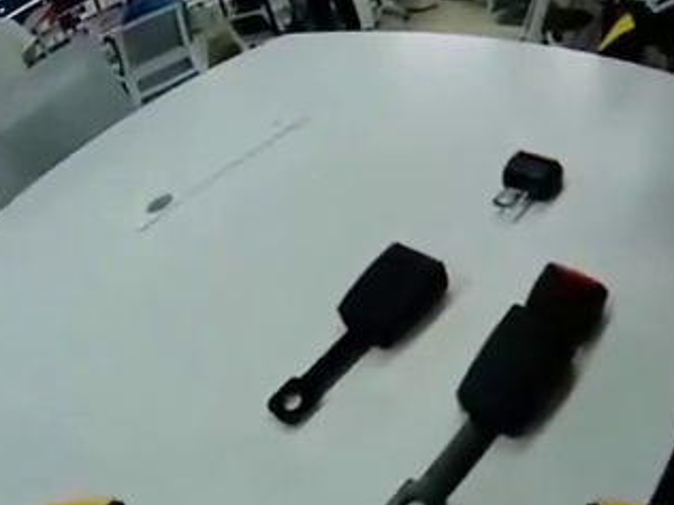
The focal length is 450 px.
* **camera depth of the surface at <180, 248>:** 48 cm.
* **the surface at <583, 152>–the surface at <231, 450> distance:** 45 cm.
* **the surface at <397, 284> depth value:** 32 cm.
